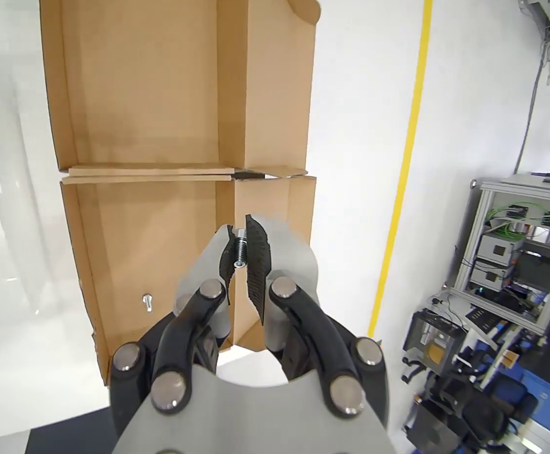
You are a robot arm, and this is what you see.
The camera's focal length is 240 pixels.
Question: Estimate depth: the spot at pixel (68, 408).
Answer: It's about 0.38 metres away.

Question: Give the depth of the spot at pixel (387, 317) relative to the camera.
Answer: Its depth is about 2.24 metres.

Question: Roughly how far is the spot at pixel (160, 93) from the spot at pixel (394, 337) in the actual scene?
Answer: Roughly 2.85 metres in a straight line.

Question: How far is the spot at pixel (296, 321) from the spot at pixel (441, 118)?
Answer: Somewhere around 2.30 metres.

Question: Report the depth value at the spot at pixel (296, 321).
Answer: Estimated at 0.08 metres.

Question: I'm checking: the spot at pixel (394, 337) further than 4.4 metres from the camera? (yes/no)
Answer: no

Question: I'd like to know how much farther the spot at pixel (457, 292) is than the spot at pixel (160, 93) from where the camera is.
Answer: My estimate is 2.28 metres.

Question: Could you estimate how far the spot at pixel (441, 118) is from the camera?
Answer: The spot at pixel (441, 118) sits about 1.81 metres away.

